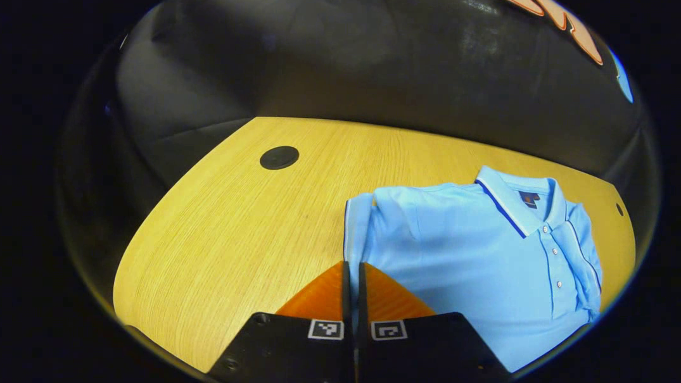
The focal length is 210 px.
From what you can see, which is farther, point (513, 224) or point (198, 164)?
point (198, 164)

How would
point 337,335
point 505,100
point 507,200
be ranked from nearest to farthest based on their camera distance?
point 337,335 → point 507,200 → point 505,100

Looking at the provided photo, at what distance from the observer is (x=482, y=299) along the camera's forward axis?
4.34 inches

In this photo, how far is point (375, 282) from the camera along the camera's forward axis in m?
0.112

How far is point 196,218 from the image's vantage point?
18.4 centimetres

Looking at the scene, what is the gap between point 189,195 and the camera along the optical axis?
8.27 inches

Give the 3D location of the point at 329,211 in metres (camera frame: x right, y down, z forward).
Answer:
(-0.011, 0.021, 0.190)

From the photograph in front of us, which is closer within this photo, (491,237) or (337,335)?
(337,335)

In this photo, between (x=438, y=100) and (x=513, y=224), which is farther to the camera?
(x=438, y=100)

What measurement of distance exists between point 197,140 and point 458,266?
0.523m

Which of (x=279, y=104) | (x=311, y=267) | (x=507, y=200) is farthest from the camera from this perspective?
(x=279, y=104)

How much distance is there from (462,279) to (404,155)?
0.611ft

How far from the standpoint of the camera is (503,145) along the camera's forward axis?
0.266 metres

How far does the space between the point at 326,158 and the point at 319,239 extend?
0.416ft

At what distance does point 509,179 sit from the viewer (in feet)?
0.648

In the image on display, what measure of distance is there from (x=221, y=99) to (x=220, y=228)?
1.019 ft

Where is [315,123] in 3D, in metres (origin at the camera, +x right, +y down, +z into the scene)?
(-0.045, -0.134, 0.331)

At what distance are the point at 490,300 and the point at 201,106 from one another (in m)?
0.553

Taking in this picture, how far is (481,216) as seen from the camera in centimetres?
16.8

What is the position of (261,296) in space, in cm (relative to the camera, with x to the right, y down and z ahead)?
(-6.2, 9.1, 12.8)

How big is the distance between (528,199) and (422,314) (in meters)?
0.231

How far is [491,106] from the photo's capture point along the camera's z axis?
0.222m

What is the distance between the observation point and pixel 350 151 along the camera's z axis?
0.262 metres
